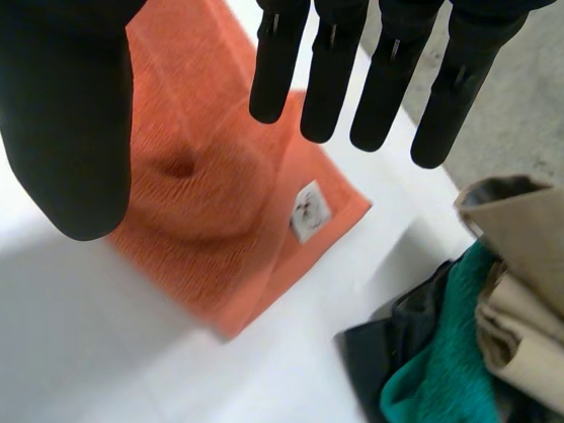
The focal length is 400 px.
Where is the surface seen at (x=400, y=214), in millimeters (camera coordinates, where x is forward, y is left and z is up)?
(423, -125, -3)

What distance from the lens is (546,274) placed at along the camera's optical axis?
199mm

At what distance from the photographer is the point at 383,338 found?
0.860ft

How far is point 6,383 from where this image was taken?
14.5cm

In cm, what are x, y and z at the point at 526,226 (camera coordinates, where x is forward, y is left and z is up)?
(20.6, -12.5, -0.8)

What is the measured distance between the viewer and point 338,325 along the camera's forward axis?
279 mm

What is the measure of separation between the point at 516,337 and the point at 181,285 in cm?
16.4

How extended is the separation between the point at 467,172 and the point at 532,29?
0.197 metres

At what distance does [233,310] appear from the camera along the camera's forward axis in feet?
0.698

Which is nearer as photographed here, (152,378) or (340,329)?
(152,378)

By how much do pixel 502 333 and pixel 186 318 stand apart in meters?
0.159

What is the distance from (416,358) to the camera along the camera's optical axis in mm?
241

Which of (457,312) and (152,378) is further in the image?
(457,312)

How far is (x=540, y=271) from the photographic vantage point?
0.204 meters

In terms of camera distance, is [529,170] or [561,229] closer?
[561,229]

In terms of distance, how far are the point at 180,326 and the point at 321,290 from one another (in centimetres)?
11.5

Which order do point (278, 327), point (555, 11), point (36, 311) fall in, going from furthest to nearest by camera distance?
point (555, 11) → point (278, 327) → point (36, 311)

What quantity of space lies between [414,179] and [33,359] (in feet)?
1.450

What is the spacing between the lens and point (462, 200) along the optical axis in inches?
12.28

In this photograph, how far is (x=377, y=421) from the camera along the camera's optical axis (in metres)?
0.249

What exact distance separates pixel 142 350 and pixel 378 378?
0.148 metres

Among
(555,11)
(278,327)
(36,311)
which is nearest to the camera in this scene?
(36,311)

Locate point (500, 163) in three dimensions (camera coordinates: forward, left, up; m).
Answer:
(0.569, -0.310, 0.068)
